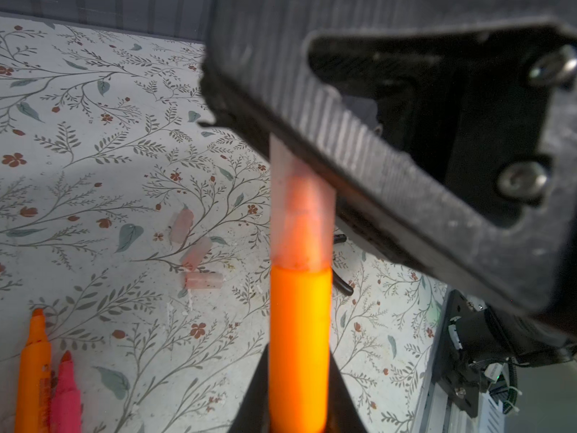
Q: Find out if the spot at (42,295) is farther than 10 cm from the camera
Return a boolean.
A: true
